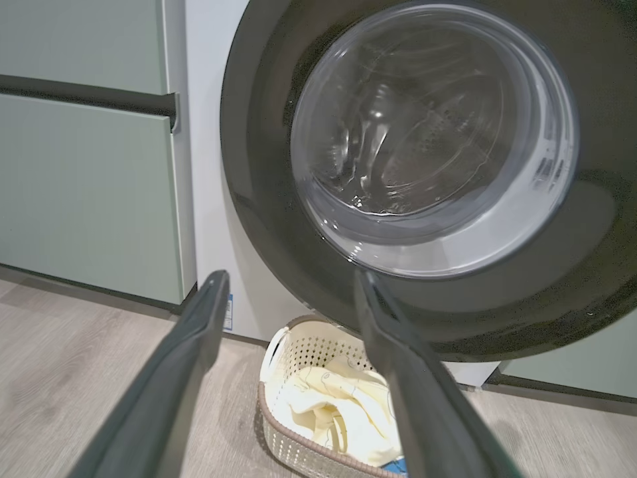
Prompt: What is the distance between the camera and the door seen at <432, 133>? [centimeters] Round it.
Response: Around 45 centimeters.

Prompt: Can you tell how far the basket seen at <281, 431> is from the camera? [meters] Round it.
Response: Looks like 0.44 meters.

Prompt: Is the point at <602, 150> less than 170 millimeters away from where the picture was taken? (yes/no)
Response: no

